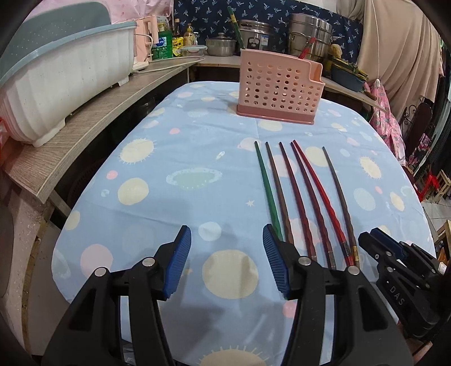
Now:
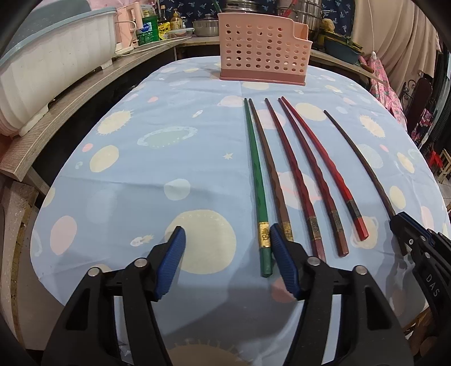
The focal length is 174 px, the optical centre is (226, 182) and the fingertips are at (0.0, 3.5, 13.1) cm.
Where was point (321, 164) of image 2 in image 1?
[323, 211]
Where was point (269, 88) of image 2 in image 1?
[283, 130]
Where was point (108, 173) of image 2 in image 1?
[140, 208]
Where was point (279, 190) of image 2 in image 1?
[291, 235]
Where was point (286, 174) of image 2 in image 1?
[296, 221]
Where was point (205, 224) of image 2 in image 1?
[233, 261]
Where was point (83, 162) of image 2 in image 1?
[109, 191]
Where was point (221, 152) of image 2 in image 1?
[244, 199]
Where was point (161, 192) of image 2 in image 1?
[196, 233]
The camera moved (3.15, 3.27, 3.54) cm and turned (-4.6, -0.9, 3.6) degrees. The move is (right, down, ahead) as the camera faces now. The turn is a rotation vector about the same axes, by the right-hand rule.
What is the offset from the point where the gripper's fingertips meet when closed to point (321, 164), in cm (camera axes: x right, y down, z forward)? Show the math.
Match in image 1: (323, 211)
Lens distortion: too large to triangulate
Depth by eye ≈ 16.4 cm
Right of the camera ≈ 10.1 cm
Down from the camera ≈ -2.0 cm
From the fingertips = (right, down, depth) - fingertips = (10.1, -2.0, 16.4) - (0.0, 3.5, 13.1) = (10.1, -5.5, 3.3) cm
Between the fingers? no
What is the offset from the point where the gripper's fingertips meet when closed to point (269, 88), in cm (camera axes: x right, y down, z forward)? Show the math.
Match in image 1: (283, 130)
Lens distortion: too large to triangulate
Depth by eye ≈ 27.4 cm
Right of the camera ≈ 7.9 cm
Down from the camera ≈ -17.0 cm
From the fingertips = (right, down, depth) - fingertips = (7.9, -17.0, 27.4) - (0.0, 3.5, 13.1) = (7.9, -20.5, 14.3) cm
Between the fingers? no
